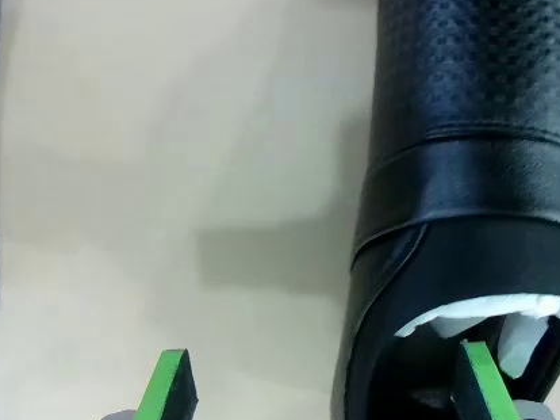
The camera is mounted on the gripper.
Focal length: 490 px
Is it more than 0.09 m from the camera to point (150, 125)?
yes
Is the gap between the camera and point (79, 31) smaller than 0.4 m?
yes
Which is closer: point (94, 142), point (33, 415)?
point (94, 142)
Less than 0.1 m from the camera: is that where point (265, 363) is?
no
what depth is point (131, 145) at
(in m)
approx. 0.208 m
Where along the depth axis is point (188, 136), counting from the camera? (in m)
approx. 0.204 m
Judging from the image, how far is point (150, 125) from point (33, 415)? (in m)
approx. 0.206 m
